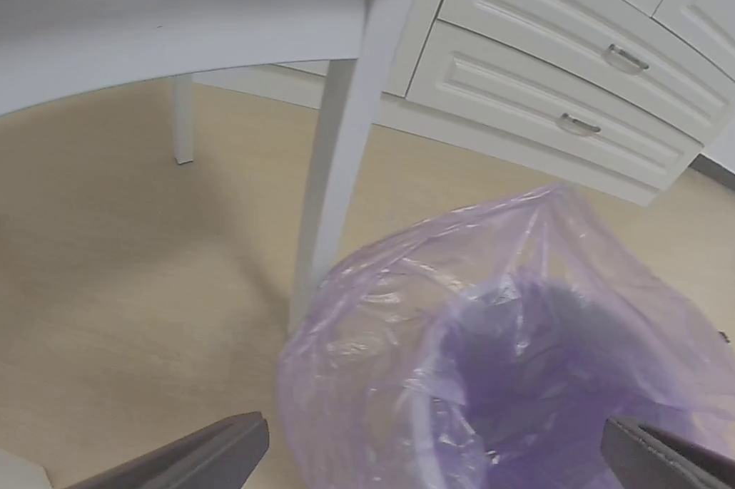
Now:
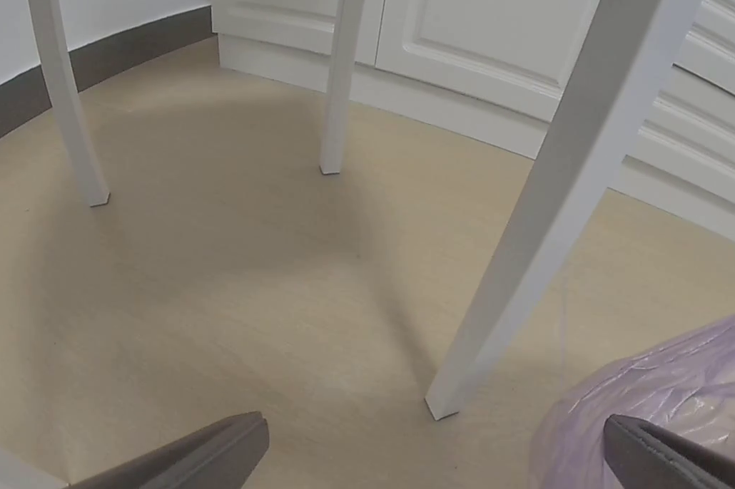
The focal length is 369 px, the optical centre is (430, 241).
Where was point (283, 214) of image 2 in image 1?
[150, 208]
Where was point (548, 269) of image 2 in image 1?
[330, 237]
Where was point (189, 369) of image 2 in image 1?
[106, 352]
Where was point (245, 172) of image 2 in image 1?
[108, 175]
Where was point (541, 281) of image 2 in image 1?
[329, 244]
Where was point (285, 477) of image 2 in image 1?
[197, 411]
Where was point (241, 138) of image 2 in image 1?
[98, 140]
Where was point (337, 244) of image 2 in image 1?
[200, 227]
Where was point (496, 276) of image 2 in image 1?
[301, 244]
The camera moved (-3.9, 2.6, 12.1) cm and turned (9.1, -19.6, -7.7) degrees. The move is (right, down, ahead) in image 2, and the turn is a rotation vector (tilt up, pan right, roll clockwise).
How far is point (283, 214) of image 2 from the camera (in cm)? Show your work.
In image 1: (150, 208)
Lens distortion: too large to triangulate
Estimated depth ≈ 44.7 cm
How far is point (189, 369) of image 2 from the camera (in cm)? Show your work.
In image 1: (106, 352)
Lens distortion: too large to triangulate
Estimated depth ≈ 27.9 cm
